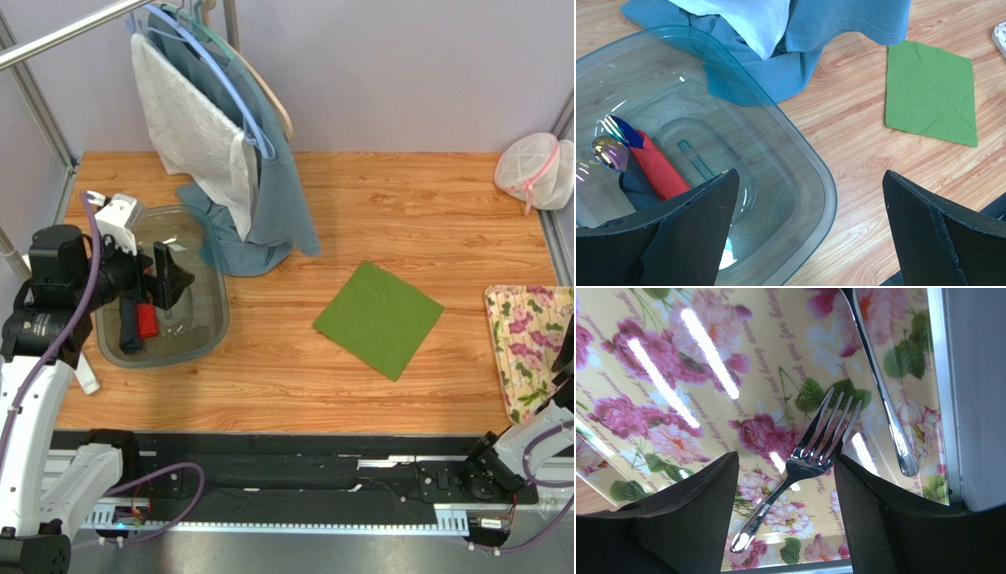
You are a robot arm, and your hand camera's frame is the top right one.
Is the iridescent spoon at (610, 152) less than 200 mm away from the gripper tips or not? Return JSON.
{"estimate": false}
